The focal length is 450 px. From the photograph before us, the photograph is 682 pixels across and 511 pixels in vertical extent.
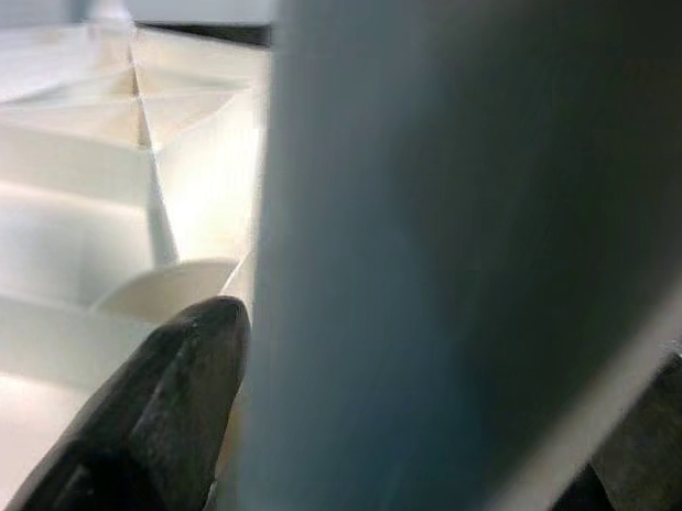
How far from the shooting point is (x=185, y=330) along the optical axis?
0.074 metres

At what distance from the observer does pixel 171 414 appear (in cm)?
6.4

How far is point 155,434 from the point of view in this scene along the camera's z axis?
6.1cm

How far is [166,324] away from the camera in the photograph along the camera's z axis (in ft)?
0.267

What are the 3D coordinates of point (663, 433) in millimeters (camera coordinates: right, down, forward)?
(47, 26, 65)

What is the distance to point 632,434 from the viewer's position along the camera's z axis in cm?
6.8

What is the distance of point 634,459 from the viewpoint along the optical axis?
0.067m

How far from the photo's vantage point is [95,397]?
0.068 meters

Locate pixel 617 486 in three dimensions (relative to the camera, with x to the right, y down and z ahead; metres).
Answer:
(0.043, 0.036, 0.069)

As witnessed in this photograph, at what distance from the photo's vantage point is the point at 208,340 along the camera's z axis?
77mm

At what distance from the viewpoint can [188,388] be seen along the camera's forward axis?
0.069m

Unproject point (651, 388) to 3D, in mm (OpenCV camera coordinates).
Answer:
(47, 20, 66)
